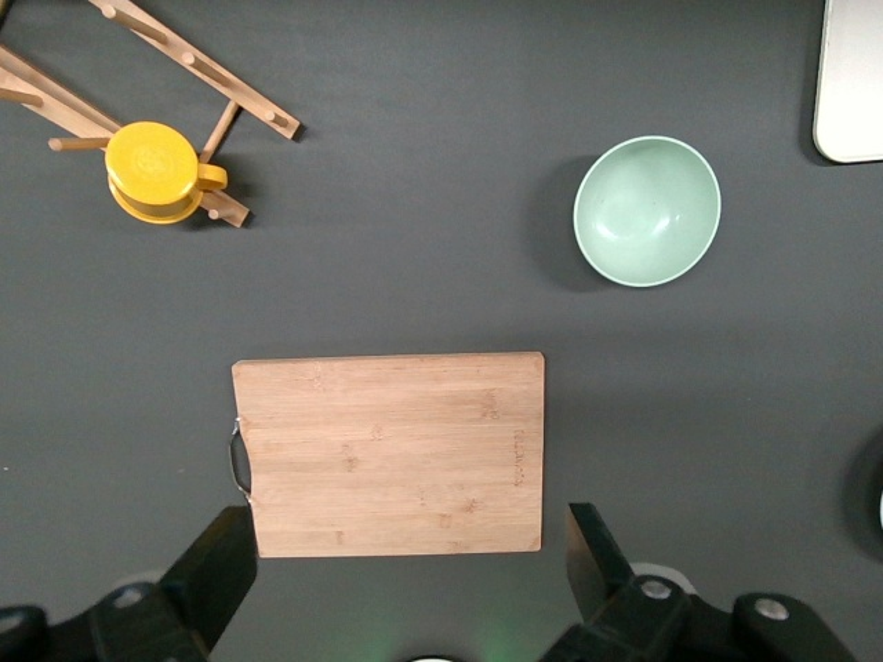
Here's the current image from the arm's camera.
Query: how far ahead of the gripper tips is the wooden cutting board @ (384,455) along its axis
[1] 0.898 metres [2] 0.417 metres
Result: [2] 0.417 metres
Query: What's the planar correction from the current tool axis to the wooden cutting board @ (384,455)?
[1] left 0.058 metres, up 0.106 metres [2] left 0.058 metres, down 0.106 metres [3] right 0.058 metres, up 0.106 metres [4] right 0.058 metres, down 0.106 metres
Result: [2] left 0.058 metres, down 0.106 metres
